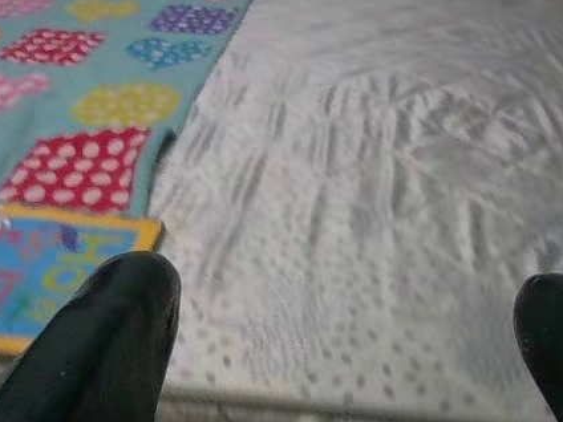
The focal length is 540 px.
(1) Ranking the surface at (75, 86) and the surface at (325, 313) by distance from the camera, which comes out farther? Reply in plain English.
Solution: The surface at (75, 86) is the more distant one.
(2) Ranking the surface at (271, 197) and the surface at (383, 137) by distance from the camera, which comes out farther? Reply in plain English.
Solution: The surface at (383, 137) is the more distant one.
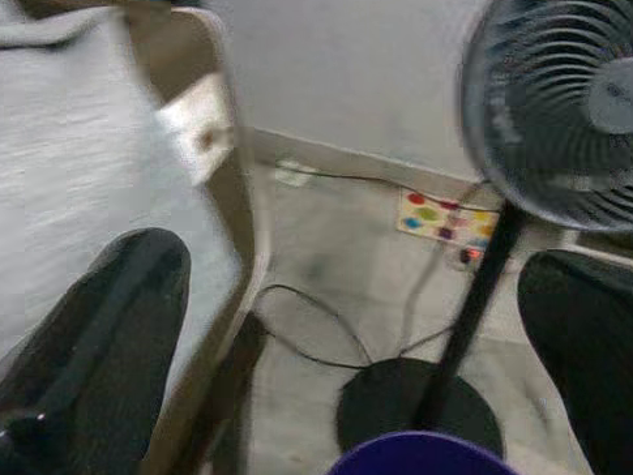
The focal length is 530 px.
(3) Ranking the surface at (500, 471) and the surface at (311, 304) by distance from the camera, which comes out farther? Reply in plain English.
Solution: The surface at (311, 304) is the more distant one.
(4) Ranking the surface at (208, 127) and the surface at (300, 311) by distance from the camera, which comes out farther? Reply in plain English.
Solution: The surface at (300, 311) is the more distant one.
